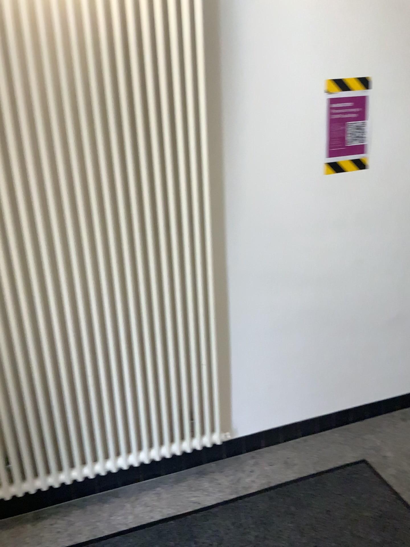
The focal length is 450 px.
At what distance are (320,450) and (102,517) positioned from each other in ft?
3.32

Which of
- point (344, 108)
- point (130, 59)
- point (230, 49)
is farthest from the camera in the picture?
point (344, 108)

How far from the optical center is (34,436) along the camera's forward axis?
1771mm

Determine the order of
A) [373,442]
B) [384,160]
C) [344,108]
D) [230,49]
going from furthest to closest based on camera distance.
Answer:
[373,442] → [384,160] → [344,108] → [230,49]

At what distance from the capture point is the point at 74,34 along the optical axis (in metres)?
1.45

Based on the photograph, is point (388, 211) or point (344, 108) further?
point (388, 211)

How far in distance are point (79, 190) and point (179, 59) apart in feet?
1.84

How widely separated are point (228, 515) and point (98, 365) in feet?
2.59

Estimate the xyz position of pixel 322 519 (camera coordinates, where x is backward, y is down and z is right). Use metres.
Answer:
(-1.77, 0.98, 0.46)

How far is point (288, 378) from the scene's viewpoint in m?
2.13

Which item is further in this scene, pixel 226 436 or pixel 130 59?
pixel 226 436

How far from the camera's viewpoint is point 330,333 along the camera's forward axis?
213cm

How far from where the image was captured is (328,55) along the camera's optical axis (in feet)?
5.77

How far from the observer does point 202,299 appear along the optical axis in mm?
1817

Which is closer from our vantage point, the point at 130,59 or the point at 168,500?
the point at 130,59

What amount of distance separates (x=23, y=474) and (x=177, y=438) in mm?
628

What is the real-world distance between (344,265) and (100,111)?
1.22 metres

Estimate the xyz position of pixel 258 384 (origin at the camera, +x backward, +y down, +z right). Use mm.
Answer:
(-2088, 538, 249)

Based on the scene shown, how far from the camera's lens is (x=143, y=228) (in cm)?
167

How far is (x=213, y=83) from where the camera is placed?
5.43 ft

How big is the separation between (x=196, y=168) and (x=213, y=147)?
134 millimetres

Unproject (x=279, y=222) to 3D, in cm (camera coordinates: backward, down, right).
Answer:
(-189, -19, 32)

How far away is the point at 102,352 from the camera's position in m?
1.77
